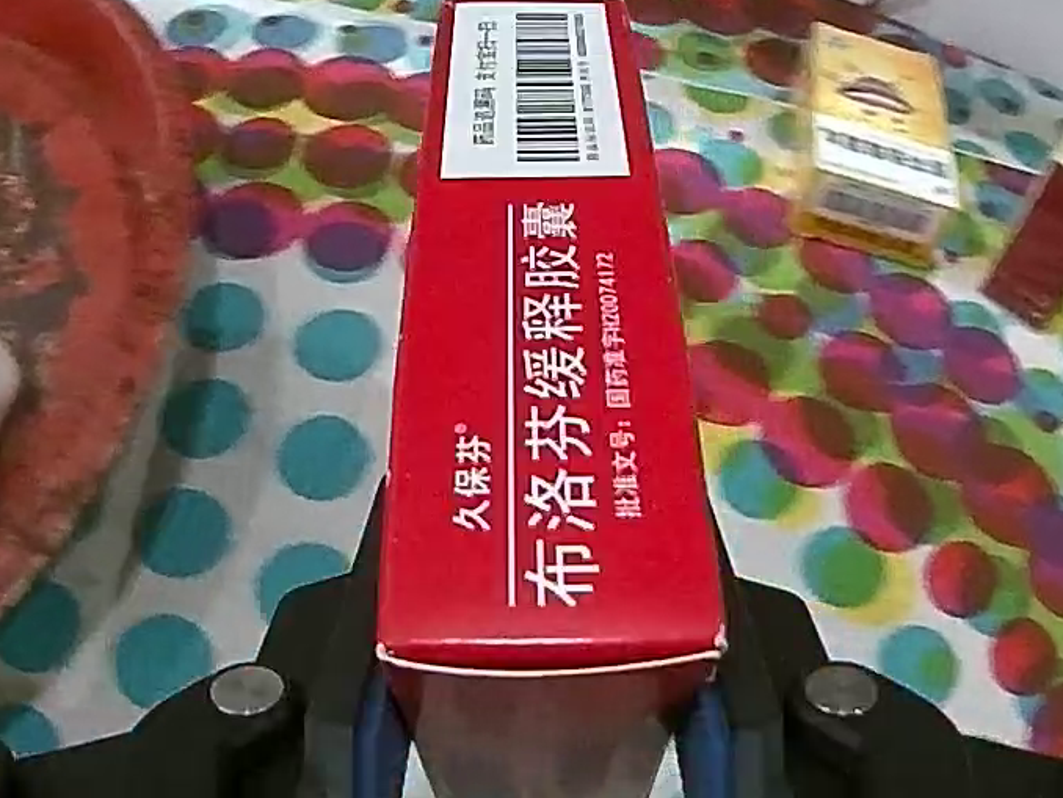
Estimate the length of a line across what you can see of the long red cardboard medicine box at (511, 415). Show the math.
Actual span ~ 2.9 cm
Opposite edges: (392, 415), (693, 415)
Apparent span = 693 - 392 = 301 px
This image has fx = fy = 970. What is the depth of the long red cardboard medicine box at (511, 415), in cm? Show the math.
Distance from the camera = focal length * actual span / apparent span = 970 * 2.9 / 301 = 9.3 cm
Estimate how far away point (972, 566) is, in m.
0.24
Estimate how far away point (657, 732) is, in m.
0.09
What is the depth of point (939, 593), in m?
0.23
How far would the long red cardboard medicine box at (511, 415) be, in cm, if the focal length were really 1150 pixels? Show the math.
Distance from the camera = focal length * actual span / apparent span = 1150 * 2.9 / 301 = 11.1 cm
